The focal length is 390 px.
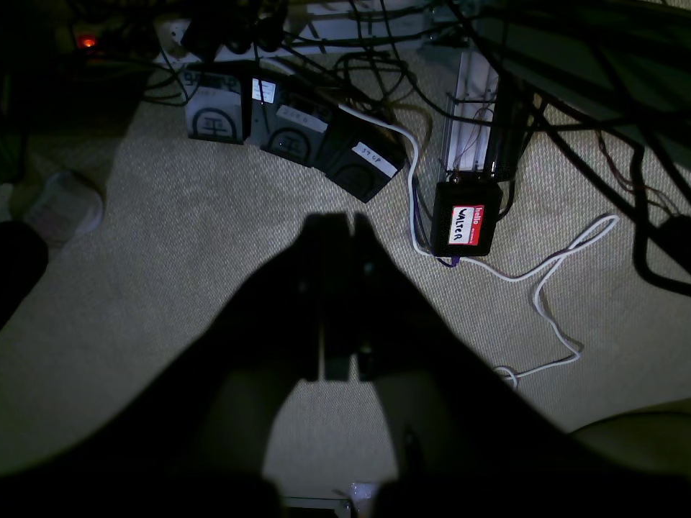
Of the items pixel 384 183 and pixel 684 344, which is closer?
pixel 384 183

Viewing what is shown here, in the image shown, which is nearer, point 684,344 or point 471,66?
point 471,66

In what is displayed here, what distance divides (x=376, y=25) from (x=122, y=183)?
527 millimetres

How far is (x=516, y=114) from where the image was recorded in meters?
0.597

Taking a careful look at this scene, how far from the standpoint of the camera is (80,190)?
691mm

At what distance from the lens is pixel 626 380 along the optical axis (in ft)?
3.427

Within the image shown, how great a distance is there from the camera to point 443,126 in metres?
0.658

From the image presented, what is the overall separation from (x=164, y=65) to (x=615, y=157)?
762mm

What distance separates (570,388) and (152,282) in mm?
1096

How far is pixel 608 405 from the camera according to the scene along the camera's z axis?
110.2 cm

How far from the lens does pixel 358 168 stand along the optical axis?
666mm

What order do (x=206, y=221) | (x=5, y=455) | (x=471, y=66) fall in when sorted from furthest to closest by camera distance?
(x=5, y=455), (x=206, y=221), (x=471, y=66)

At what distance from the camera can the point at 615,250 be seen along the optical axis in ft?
2.685

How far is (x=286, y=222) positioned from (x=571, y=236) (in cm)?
57.4

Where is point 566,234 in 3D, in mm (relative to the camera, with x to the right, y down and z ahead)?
(446, -48, 802)

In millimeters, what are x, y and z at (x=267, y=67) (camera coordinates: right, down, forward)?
(-122, -299, 609)

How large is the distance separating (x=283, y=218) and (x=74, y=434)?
1073 millimetres

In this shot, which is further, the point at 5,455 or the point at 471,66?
the point at 5,455

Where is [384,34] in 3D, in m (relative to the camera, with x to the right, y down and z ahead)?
(0.052, -0.301, 0.529)

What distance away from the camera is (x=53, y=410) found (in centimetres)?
113.7

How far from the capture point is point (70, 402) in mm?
1112

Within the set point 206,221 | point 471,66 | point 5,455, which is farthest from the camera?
point 5,455

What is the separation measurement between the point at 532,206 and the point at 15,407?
1.513m
